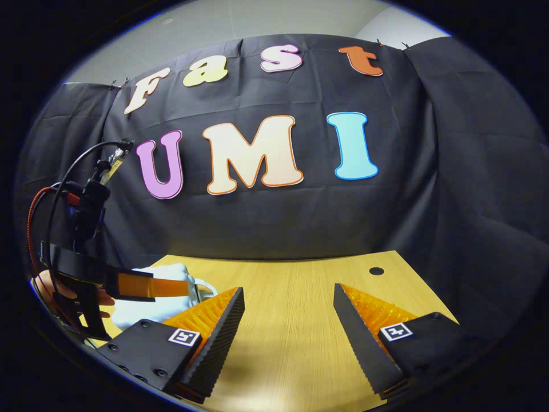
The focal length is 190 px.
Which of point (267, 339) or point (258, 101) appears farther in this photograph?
point (258, 101)

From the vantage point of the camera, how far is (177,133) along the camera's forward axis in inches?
26.12

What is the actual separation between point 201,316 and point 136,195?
39.10 inches

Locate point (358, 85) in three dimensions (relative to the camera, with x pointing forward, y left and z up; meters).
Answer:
(0.612, -0.369, 0.637)

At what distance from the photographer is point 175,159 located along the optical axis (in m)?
0.70

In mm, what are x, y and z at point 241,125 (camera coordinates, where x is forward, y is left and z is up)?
(689, 139, 374)

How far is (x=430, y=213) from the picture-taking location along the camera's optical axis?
2.062ft

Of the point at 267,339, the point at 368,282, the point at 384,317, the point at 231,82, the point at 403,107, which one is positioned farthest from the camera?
the point at 231,82

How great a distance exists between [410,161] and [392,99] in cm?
35.5

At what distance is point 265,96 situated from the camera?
2.195 feet

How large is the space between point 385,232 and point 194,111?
3.484 feet

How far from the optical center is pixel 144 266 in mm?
878

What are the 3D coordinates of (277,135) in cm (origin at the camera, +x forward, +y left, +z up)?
(67.1, -0.6, 31.1)

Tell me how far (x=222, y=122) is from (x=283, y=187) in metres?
0.42

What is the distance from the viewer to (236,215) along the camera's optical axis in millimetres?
731

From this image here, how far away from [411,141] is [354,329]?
85.8cm

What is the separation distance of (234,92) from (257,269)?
34.51 inches

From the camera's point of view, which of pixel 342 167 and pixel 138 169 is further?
pixel 138 169

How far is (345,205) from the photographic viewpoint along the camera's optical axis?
67.0 cm

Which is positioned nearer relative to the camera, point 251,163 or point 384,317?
point 384,317

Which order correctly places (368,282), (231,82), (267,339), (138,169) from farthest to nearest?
(138,169), (231,82), (368,282), (267,339)

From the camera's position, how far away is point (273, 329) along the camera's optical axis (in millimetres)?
377

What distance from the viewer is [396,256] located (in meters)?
0.63
